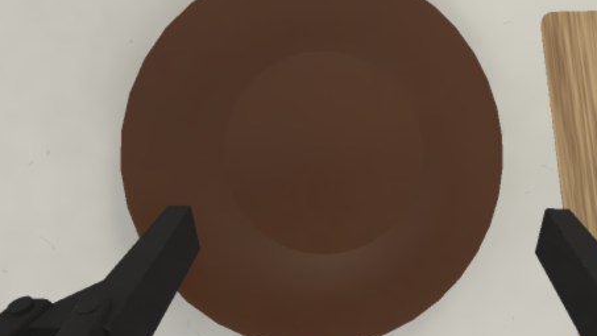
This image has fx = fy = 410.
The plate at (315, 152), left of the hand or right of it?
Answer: left
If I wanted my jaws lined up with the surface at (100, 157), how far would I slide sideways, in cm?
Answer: 10.1 left
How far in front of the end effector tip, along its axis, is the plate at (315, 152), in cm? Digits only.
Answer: 5.1
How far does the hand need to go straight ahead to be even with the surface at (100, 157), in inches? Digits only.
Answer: 1.2
